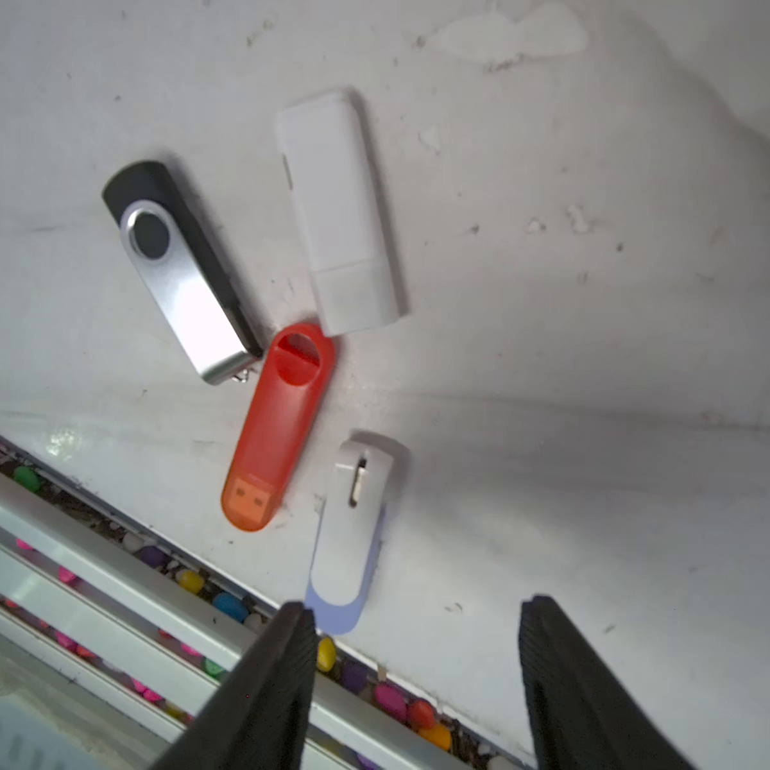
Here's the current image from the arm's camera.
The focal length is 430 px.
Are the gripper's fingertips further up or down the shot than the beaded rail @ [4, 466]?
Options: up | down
down
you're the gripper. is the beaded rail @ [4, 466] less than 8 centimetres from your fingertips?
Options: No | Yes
No
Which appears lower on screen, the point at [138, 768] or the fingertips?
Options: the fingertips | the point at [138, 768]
the point at [138, 768]
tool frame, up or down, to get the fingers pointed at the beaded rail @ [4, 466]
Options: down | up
down
